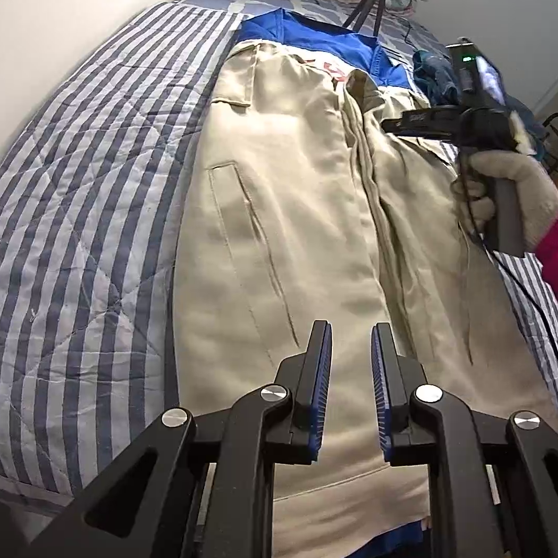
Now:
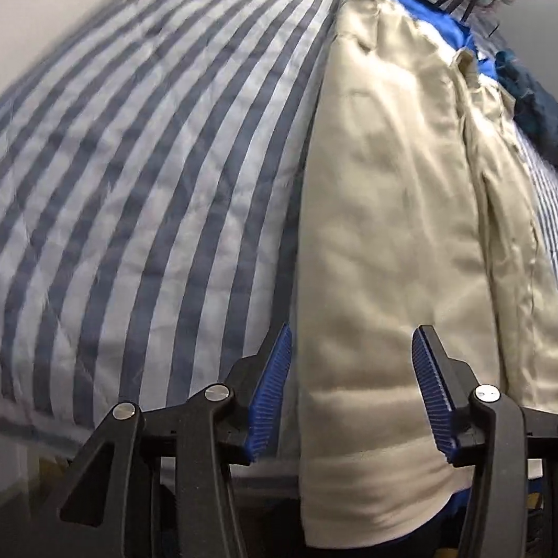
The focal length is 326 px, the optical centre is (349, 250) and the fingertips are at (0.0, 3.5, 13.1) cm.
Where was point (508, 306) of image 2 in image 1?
[420, 336]
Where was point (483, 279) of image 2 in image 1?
[385, 314]
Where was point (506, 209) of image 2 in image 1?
[412, 229]
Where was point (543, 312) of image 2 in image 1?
[482, 327]
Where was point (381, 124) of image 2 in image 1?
[238, 192]
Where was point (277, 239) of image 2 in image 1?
[161, 329]
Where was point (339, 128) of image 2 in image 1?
[198, 209]
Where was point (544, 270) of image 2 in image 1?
[479, 279]
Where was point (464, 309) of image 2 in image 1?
[352, 354]
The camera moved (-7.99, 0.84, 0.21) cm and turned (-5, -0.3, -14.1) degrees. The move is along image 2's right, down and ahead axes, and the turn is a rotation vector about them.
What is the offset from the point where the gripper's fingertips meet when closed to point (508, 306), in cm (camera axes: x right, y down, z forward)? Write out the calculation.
In image 1: (420, 336)
Lens distortion: too large to triangulate
Estimated depth ≈ 21.9 cm
Right of the camera ≈ 11.8 cm
Down from the camera ≈ 4.2 cm
From the fingertips = (right, down, depth) - fingertips = (11.8, 4.2, 21.9) - (0.0, 3.5, 13.1) = (11.8, 0.7, 8.8) cm
If I closed now, would that point be between the fingertips? no
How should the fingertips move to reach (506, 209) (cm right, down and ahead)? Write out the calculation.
In image 1: (412, 229)
Lens distortion: too large to triangulate
Estimated depth ≈ 26.7 cm
Right of the camera ≈ 14.1 cm
Down from the camera ≈ -3.7 cm
From the fingertips = (right, down, depth) - fingertips = (14.1, -3.7, 26.7) - (0.0, 3.5, 13.1) = (14.1, -7.2, 13.6) cm
If I closed now, would that point be between the fingertips? no
